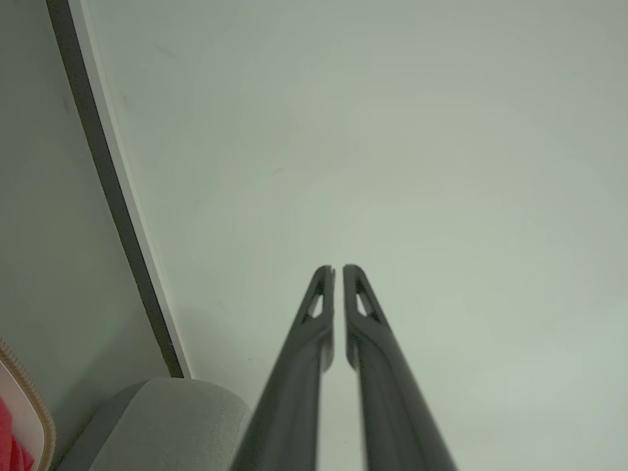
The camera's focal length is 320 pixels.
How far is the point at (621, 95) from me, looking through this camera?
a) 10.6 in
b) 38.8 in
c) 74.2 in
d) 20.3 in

d

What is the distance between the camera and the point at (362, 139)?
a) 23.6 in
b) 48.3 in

a

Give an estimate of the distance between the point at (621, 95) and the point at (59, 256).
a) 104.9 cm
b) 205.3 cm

a

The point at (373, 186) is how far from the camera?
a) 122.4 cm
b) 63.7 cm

b

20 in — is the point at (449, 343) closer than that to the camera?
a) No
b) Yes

a

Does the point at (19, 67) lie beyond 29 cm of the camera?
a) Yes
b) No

a

